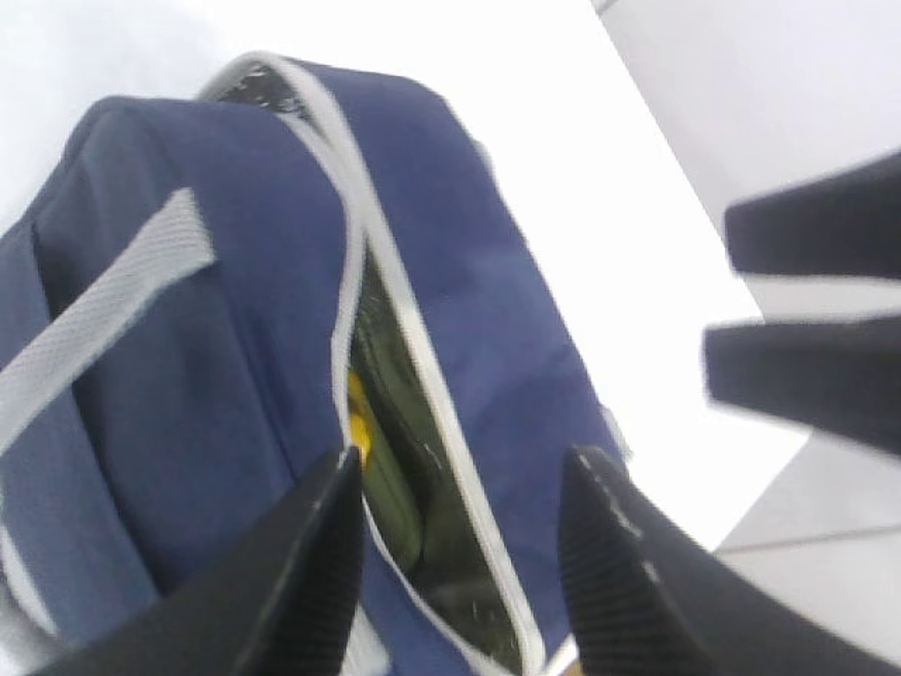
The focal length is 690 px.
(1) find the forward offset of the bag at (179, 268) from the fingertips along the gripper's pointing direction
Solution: 0.053 m.
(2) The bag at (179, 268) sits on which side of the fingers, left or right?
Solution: Left.
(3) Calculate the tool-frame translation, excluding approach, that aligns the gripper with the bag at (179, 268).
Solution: 0.065 m to the left and 0.029 m up.
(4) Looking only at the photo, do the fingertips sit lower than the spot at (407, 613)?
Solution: No.
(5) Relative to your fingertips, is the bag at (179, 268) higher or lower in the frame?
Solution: Higher.
